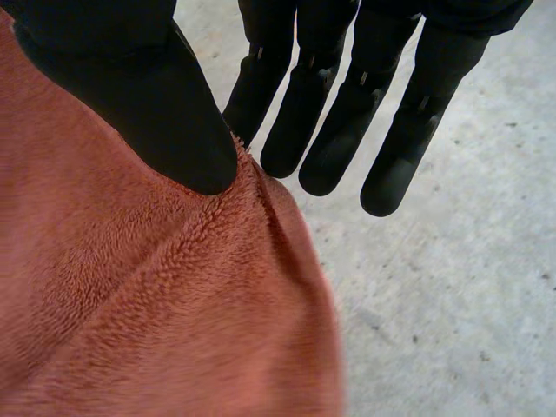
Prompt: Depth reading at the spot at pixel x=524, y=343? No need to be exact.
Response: 21 inches

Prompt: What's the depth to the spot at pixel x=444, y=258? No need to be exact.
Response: 23 inches

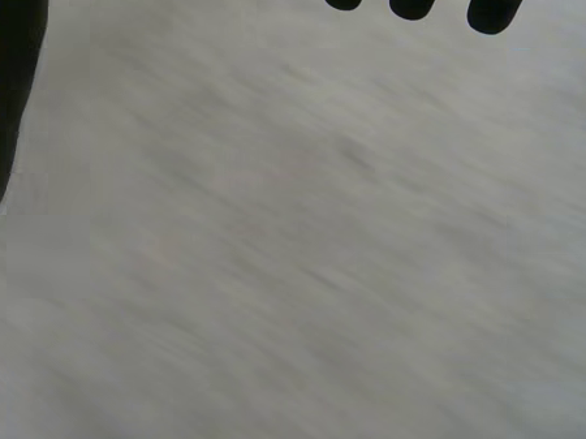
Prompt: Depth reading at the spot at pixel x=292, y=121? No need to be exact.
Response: 24 inches

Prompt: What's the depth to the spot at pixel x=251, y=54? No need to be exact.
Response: 24 inches

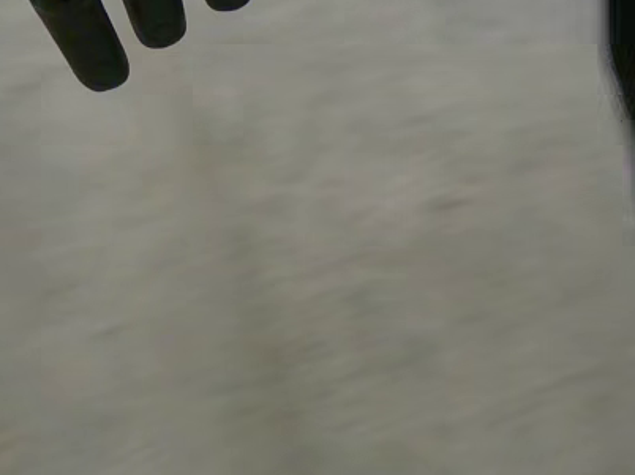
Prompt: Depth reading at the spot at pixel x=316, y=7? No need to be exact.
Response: 33 inches

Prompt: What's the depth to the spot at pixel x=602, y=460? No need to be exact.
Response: 31 inches

